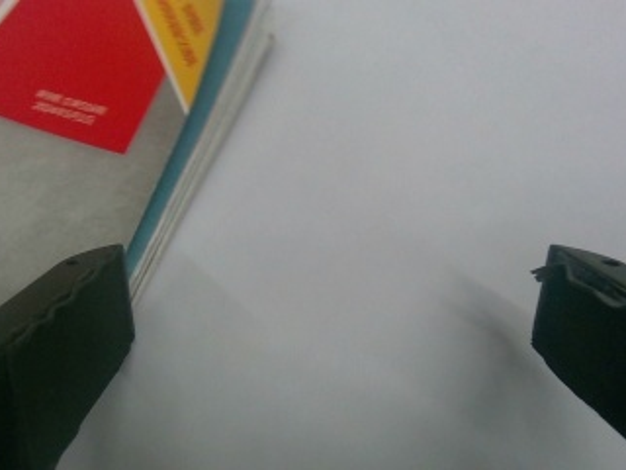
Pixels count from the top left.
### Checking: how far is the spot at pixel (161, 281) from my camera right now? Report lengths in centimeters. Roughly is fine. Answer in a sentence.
The depth of the spot at pixel (161, 281) is 10 centimeters.

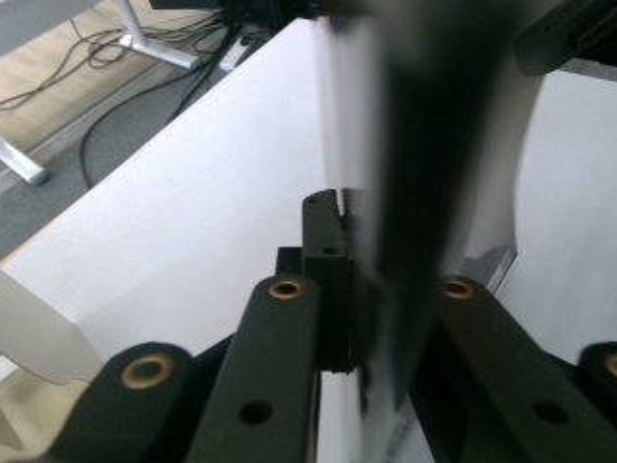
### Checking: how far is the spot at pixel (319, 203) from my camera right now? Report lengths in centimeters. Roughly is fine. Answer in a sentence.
The depth of the spot at pixel (319, 203) is 13 centimeters.

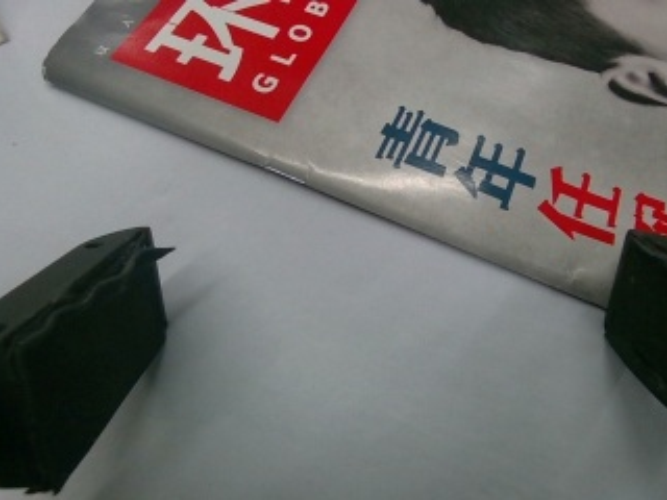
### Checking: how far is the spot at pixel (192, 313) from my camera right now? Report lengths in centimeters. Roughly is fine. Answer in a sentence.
The depth of the spot at pixel (192, 313) is 10 centimeters.

